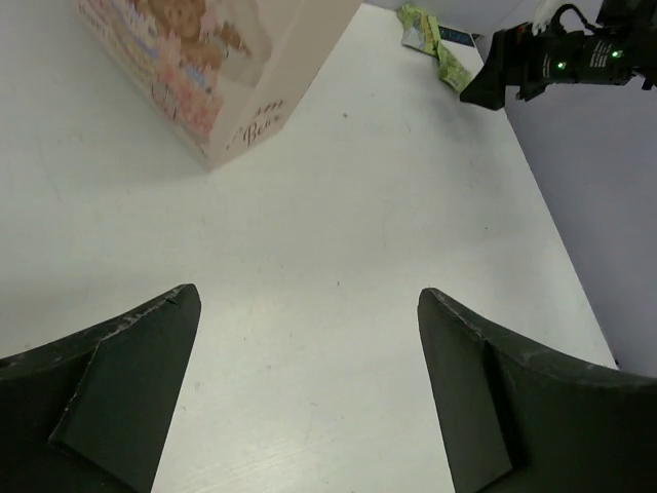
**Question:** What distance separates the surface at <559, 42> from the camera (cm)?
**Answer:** about 50cm

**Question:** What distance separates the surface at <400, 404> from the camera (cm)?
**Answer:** about 43cm

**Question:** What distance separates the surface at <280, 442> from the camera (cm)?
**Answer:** about 35cm

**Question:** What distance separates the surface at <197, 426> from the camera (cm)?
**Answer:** about 33cm

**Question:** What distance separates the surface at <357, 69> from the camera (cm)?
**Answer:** about 58cm

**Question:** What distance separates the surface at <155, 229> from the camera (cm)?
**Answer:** about 36cm

